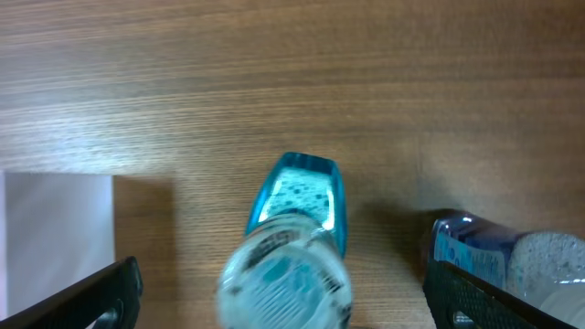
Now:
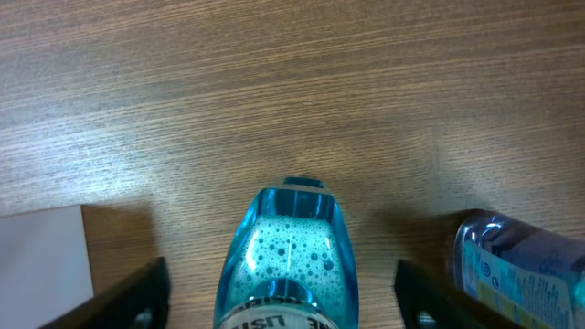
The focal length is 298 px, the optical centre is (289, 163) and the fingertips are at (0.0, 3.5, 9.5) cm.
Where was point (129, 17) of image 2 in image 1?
[171, 21]
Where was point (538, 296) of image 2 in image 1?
[485, 268]
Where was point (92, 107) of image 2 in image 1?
[131, 93]
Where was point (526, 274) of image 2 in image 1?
[479, 253]
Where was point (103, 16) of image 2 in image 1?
[150, 18]
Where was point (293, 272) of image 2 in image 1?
[303, 205]
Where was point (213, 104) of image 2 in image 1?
[236, 100]
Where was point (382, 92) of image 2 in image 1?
[379, 104]
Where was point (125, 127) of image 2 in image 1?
[158, 112]
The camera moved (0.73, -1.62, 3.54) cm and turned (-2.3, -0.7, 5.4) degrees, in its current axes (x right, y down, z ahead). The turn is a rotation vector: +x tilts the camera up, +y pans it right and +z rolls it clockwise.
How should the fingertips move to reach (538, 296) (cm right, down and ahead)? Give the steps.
Match in image 1: (485, 268)
Lens distortion: small
Without the rotation = (485, 268) rotated by (2.3, 0.7, -5.4) degrees = (496, 237)
Parallax in y = 237 − 296 = -59 px
Pixels from centre = 237 − 163 = 74 px
Depth = (focal length × move down − pixels from centre × move ahead) ÷ parallax = (298 × (-1.62) − 74 × 3.54) ÷ (-59) = (-482.76 − 261.96) ÷ (-59) = -744.72 ÷ (-59) = 12.6 cm
Right of the camera ≈ 10.7 cm
Down from the camera ≈ 5.7 cm
Offset = (right, down, depth) − fingertips = (10.7, 5.7, 12.6) − (0.0, 3.5, 9.5) = (10.7, 2.2, 3.1) cm
Is that point where the fingertips would close? no
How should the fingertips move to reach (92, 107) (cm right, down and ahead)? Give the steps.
Match in image 1: (131, 93)
Lens distortion: small
Without the rotation = (131, 93) rotated by (2.3, 0.7, -5.4) degrees = (128, 96)
Parallax in x = 128 − 92 = 36 px
Pixels from centre = 128 − 289 = -161 px
Depth = (focal length × move right − pixels from centre × move ahead) ÷ parallax = (298 × 0.73 − (-161) × 3.54) ÷ 36 = (217.54 − (-569.94)) ÷ 36 = 787.48 ÷ 36 = 21.9 cm
Right of the camera ≈ -14.7 cm
Down from the camera ≈ -4.2 cm
Offset = (right, down, depth) − fingertips = (-14.7, -4.2, 21.9) − (0.0, 3.5, 9.5) = (-14.7, -7.7, 12.4) cm
Is that point where the fingertips would close? no
